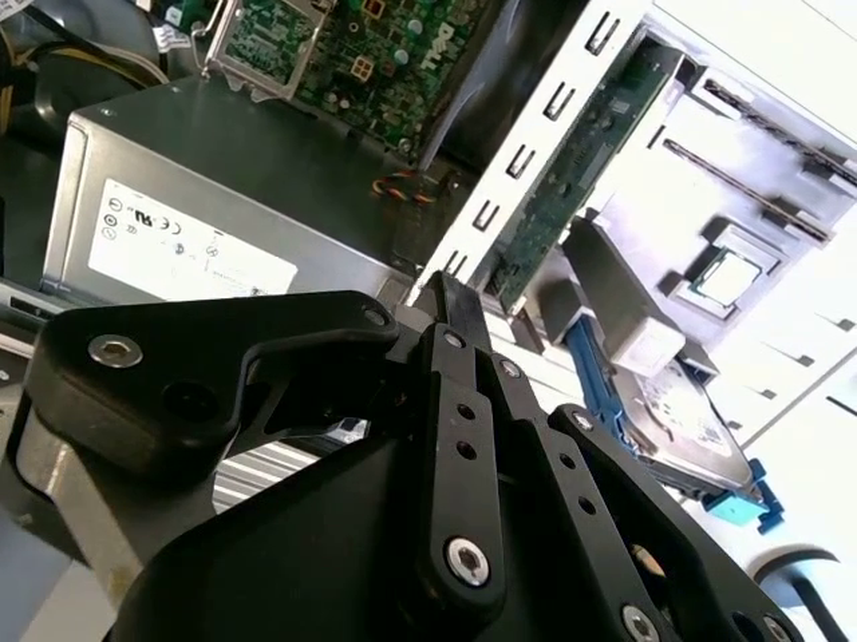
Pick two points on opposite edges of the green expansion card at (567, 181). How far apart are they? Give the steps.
Real size ≈ 15.8 cm
Endpoints: (494, 289), (661, 46)
Size in the image = √((661 - 494)² + (289 - 46)²) = 295 px
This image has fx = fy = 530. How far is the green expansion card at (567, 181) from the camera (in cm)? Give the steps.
Distance from the camera = focal length × real size / size in the image = 530 × 15.8 / 295 = 28.4 cm
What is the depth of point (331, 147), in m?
0.301
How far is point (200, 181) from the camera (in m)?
0.200
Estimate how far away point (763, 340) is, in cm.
42.0
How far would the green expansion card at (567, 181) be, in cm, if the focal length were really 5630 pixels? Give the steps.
Distance from the camera = focal length × real size / size in the image = 5630 × 15.8 / 295 = 301.5 cm
